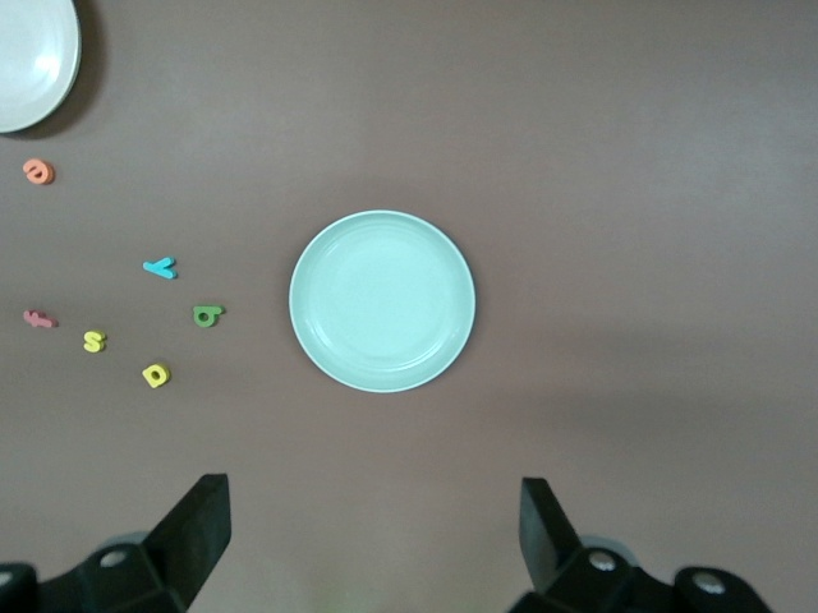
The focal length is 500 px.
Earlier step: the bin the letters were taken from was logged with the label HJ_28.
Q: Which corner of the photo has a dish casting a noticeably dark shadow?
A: The top left corner
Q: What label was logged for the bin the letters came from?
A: HJ_28
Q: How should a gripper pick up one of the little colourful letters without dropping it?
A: Pinch it gently by its sides
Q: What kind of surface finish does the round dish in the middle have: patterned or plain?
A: Plain and smooth
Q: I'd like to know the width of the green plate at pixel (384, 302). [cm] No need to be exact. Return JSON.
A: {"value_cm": 20}
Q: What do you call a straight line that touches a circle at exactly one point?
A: A line that touches a circle at exactly one point is called a tangent.
